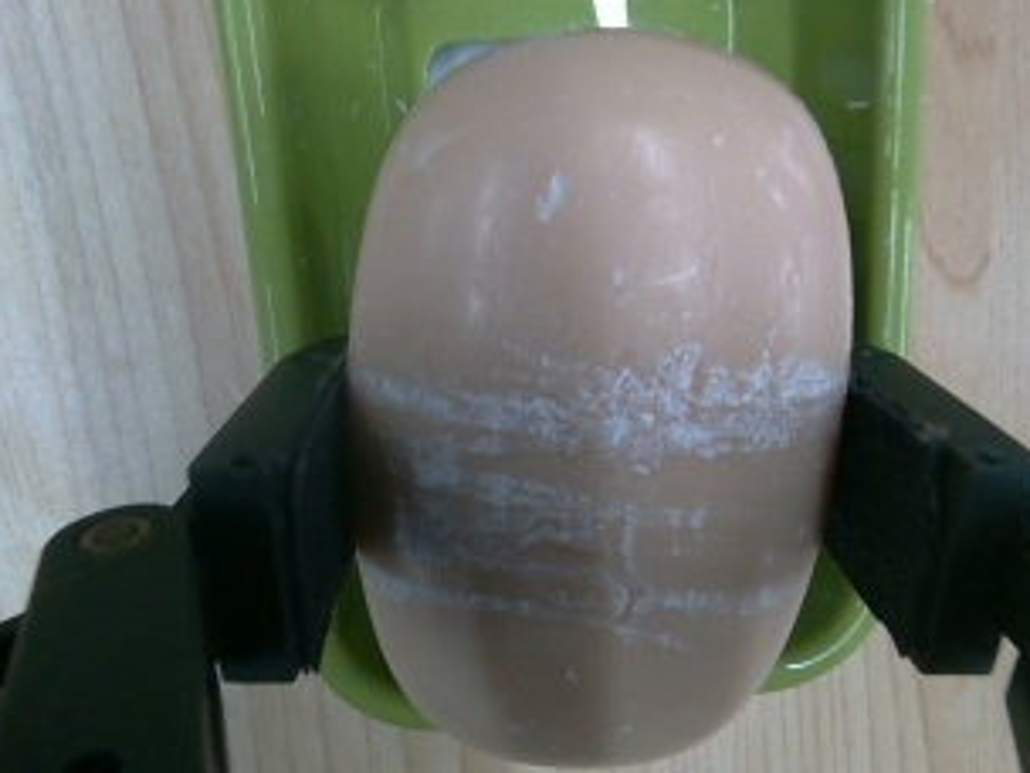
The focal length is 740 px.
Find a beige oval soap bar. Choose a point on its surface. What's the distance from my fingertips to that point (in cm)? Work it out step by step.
Where the fingertips would meet: pixel (599, 408), depth ≈ 11.2 cm
Beige oval soap bar: pixel (604, 293), depth ≈ 6.3 cm
Ahead = object depth - fingertip depth = 6.3 - 11.2 = -4.9 cm
Right of the fingertips ≈ -0.3 cm
Down from the fingertips ≈ -1.3 cm
Straight-line distance = √(ahead² + right² + down²) = √((-4.9)² + (-0.3)² + (-1.3)²) = 5.1 cm
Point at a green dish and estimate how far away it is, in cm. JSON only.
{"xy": [340, 28], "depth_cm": 10.3}
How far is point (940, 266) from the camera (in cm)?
14.2
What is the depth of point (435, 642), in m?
0.076
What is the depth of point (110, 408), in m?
0.132
